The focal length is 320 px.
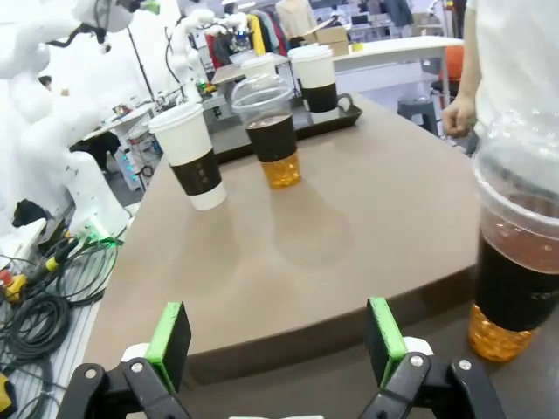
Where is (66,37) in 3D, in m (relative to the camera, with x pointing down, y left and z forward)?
(-0.494, 0.584, 0.620)

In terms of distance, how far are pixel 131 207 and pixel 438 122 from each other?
2.487m

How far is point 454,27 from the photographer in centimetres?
367.6

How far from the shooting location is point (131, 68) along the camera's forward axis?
2.272 m

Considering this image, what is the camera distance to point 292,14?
3634mm

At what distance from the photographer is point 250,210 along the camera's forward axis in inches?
18.73

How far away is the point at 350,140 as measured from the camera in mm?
604

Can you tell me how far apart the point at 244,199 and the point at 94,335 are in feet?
1.005

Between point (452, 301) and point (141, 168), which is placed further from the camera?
point (141, 168)

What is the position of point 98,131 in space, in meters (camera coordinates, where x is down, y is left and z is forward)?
(-0.687, 1.439, 2.152)

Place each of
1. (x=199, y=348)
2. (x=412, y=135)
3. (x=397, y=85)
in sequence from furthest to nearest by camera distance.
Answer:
(x=397, y=85) > (x=412, y=135) > (x=199, y=348)

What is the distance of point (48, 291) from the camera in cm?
66.4

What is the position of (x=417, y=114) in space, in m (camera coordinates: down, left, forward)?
(-0.827, -1.102, 2.273)

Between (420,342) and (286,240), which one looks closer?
(420,342)

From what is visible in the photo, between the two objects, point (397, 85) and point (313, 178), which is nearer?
point (313, 178)

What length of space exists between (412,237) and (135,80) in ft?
8.836

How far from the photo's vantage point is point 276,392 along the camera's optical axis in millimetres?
229

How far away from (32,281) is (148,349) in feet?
2.952

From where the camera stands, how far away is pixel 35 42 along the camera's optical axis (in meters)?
0.577

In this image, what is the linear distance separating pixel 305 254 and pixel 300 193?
141mm

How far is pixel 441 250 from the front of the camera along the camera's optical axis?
310mm

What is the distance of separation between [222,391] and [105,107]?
2539mm

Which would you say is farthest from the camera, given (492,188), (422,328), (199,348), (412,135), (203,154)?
(412,135)
